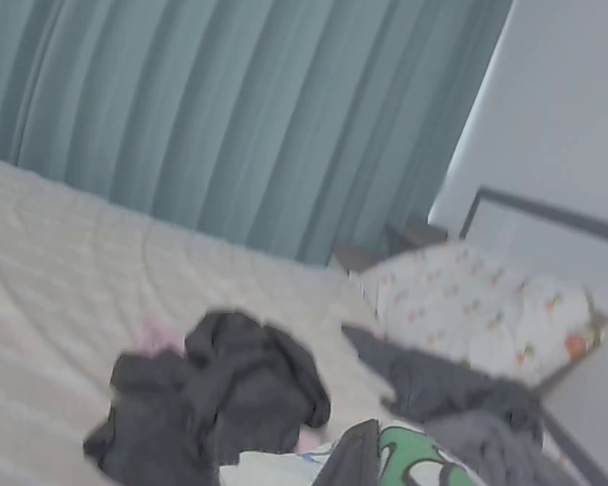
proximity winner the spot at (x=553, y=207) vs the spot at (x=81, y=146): spot at (x=553, y=207)
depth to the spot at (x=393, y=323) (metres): 0.9
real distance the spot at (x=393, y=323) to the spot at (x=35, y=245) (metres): 0.8
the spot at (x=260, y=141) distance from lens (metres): 1.4
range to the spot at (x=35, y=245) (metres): 0.7
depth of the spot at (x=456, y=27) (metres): 1.4
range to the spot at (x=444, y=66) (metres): 1.4
